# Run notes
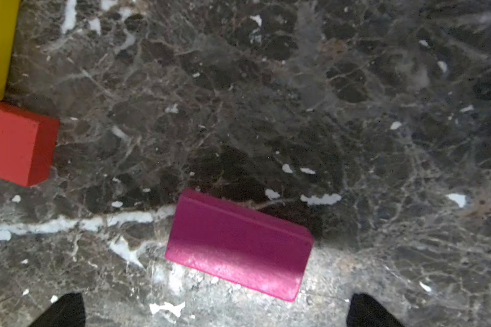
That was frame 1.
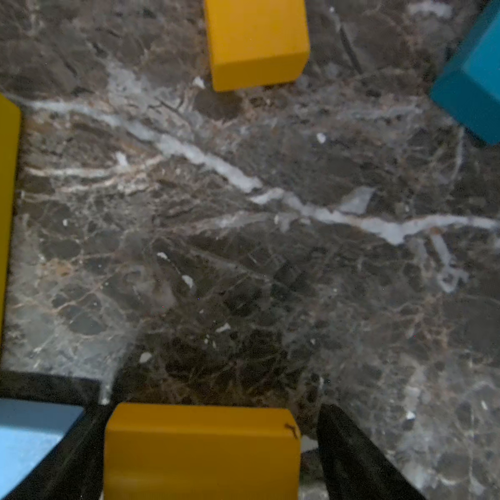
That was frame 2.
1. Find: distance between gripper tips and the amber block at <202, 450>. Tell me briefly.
0.015 metres, roughly.
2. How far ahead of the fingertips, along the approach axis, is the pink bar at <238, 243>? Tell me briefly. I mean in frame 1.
Approximately 0.031 metres.
